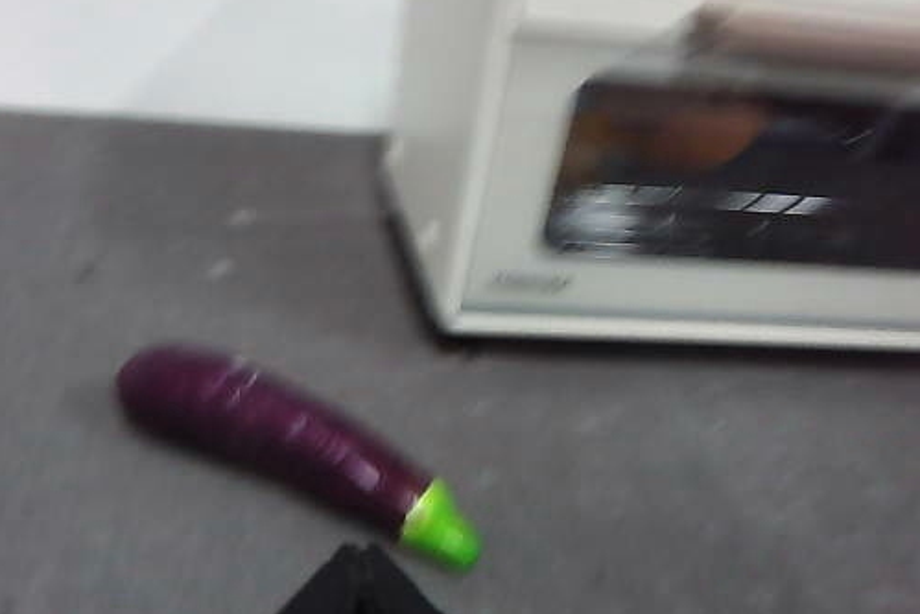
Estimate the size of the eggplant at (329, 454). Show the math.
Physical size ≈ 15.7 cm
Edge pixels: (125, 363), (458, 512)
Size in pixels = √((458 - 125)² + (512 - 363)²) = 365 px
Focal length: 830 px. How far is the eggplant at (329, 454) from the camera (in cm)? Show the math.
Distance from the camera = focal length × physical size / size in pixels = 830 × 15.7 / 365 = 35.7 cm
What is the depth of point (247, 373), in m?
0.353
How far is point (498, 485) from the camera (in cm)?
36.9
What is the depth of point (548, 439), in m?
0.401
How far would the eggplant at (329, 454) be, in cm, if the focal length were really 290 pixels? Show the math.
Distance from the camera = focal length × physical size / size in pixels = 290 × 15.7 / 365 = 12.5 cm
